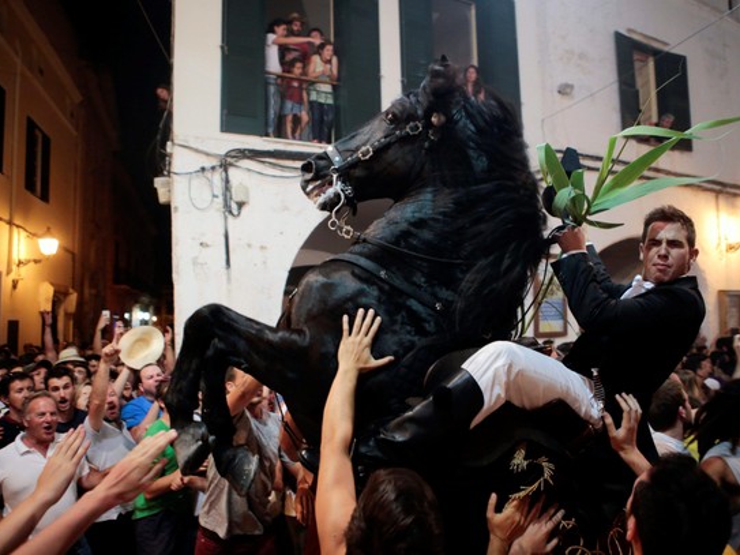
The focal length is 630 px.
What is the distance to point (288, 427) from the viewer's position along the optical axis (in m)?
2.87

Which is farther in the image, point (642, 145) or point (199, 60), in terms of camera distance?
point (642, 145)

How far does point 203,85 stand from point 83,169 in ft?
34.0

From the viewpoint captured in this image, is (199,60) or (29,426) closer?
(29,426)

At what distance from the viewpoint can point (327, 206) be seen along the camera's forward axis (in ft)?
8.77

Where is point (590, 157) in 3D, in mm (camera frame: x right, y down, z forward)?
(3618, -1965, 10311)

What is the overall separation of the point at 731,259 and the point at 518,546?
12103 mm

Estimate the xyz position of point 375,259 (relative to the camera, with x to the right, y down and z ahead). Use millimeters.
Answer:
(22, -71, 2533)

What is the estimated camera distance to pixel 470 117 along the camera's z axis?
8.70ft

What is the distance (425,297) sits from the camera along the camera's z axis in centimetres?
247

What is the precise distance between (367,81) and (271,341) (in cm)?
697

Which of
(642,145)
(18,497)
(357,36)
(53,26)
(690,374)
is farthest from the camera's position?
(53,26)

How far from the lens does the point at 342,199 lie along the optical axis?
8.70ft

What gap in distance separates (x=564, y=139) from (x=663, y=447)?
25.4 ft

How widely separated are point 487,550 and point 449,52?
381 inches

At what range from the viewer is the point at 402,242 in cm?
257

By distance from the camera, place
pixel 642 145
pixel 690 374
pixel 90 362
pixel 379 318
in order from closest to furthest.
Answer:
pixel 379 318 → pixel 690 374 → pixel 90 362 → pixel 642 145

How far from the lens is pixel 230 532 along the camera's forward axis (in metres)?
3.73

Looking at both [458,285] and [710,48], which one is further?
[710,48]

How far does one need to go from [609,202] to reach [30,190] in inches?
488

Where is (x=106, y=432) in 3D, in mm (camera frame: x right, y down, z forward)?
(-1818, 1074, 4429)

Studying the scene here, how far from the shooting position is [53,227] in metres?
13.7

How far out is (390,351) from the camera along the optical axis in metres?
2.38
